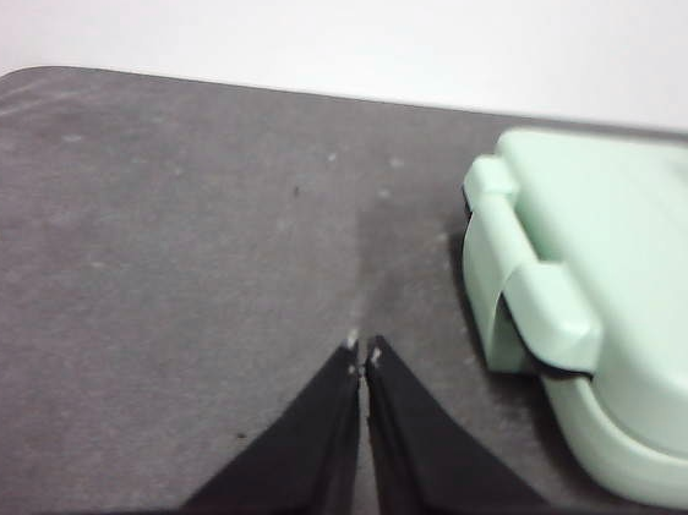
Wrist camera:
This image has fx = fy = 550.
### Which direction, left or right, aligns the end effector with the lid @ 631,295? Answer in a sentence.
From the hand's current position, the lid @ 631,295 is to the right.

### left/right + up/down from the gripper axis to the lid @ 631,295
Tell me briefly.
The gripper should go 0.114 m right and 0.043 m down.

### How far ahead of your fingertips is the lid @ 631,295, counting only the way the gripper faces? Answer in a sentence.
For the fingertips to be even with the lid @ 631,295, the arm must advance 0.109 m.

